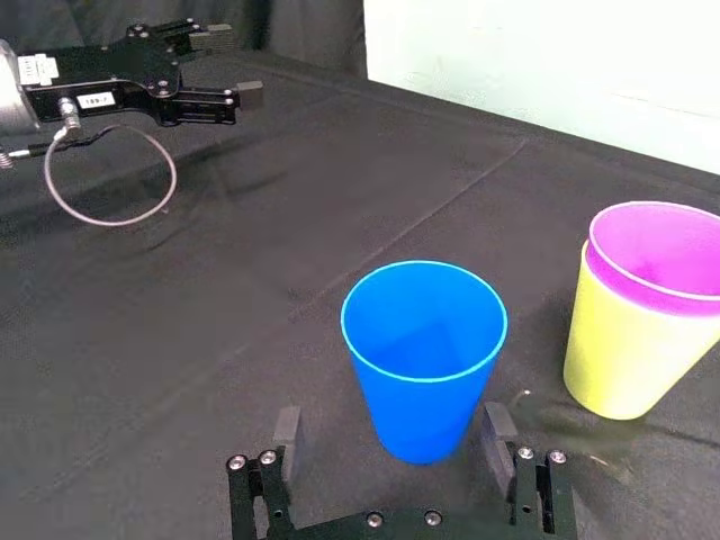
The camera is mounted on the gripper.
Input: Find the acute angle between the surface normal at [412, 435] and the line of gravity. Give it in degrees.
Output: 83°
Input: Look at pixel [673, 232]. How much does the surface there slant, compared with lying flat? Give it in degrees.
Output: 81°
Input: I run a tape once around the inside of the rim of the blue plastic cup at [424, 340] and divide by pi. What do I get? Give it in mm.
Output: 61 mm
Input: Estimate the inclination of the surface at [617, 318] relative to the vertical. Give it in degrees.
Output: 7°
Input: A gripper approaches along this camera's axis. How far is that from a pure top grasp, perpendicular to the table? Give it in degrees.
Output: 49°
